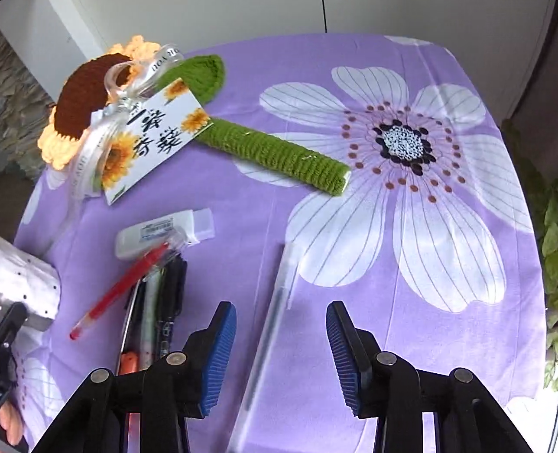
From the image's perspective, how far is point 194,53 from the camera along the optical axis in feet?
1.04

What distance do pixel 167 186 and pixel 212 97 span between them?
108mm

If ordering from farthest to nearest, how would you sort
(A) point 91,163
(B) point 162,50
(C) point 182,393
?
(B) point 162,50 → (A) point 91,163 → (C) point 182,393

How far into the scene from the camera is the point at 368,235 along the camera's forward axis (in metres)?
0.16

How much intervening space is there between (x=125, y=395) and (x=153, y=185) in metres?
0.19

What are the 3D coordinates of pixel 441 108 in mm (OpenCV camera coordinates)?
(149, -111, 197)

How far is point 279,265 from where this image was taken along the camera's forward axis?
16.3 centimetres

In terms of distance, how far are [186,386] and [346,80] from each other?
27.0cm

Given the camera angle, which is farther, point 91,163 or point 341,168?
point 91,163

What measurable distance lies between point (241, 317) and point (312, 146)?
0.440 feet

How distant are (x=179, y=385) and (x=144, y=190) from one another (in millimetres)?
190

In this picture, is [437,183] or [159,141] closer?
[437,183]

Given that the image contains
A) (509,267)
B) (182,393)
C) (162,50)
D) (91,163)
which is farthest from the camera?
(162,50)

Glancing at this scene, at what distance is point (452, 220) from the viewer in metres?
0.15

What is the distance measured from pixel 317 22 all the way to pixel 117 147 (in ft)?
1.54

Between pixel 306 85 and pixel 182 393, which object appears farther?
pixel 306 85

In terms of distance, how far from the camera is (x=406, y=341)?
0.423 ft

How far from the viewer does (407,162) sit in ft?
0.59

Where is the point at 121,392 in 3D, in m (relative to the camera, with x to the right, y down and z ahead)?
(-0.049, 0.050, 0.060)

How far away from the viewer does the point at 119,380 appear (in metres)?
0.06

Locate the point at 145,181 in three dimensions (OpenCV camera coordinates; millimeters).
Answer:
(-120, -42, 217)

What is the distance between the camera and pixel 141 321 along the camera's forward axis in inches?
6.07

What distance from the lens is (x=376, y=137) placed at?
0.633 ft
